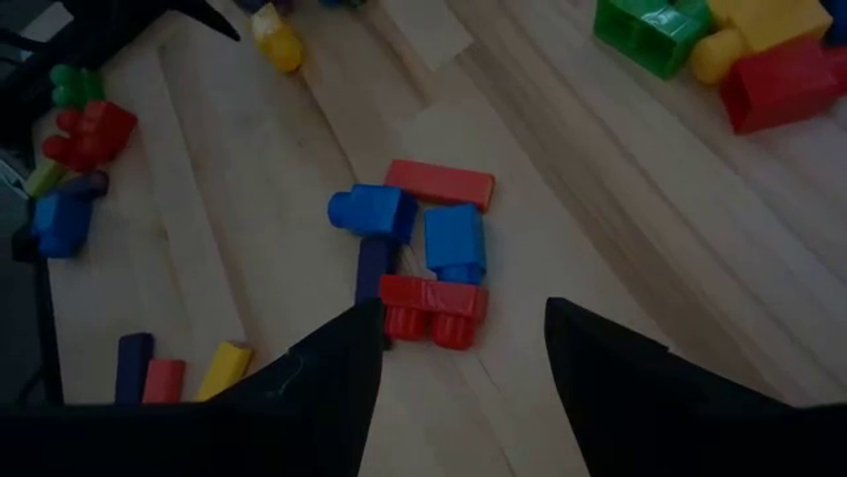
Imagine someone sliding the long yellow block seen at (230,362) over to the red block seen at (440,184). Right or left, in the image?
right
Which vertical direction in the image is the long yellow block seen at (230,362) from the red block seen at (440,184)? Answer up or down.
down
